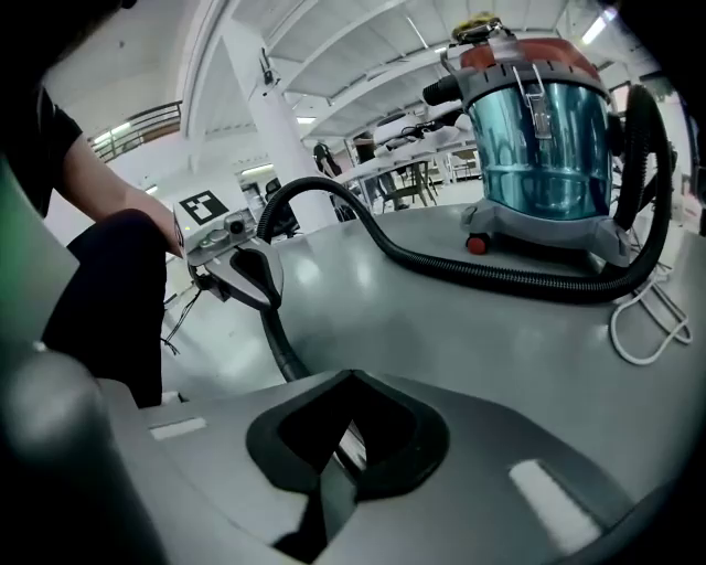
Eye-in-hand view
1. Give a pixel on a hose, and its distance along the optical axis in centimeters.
x=441, y=265, 29.6 centimetres
